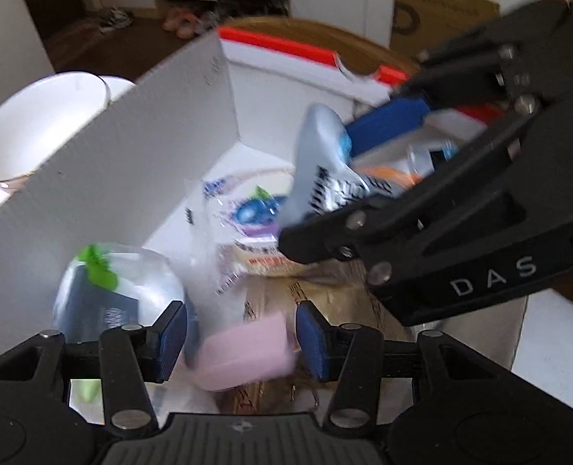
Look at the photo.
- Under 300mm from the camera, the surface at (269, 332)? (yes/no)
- Yes.
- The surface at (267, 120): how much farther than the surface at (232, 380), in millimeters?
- Approximately 129mm.
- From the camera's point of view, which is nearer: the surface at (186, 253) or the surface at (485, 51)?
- The surface at (485, 51).
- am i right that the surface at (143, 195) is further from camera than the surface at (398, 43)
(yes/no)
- No.
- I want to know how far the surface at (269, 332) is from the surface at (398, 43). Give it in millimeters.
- Approximately 1584mm.
